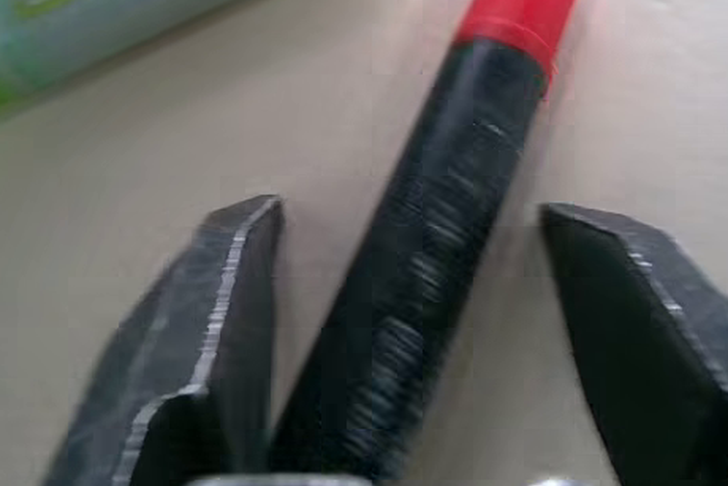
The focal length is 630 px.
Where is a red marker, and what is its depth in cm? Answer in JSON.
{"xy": [363, 388], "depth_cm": 8.3}
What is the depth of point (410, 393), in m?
0.085
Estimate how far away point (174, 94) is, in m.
0.114
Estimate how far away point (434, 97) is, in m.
0.104
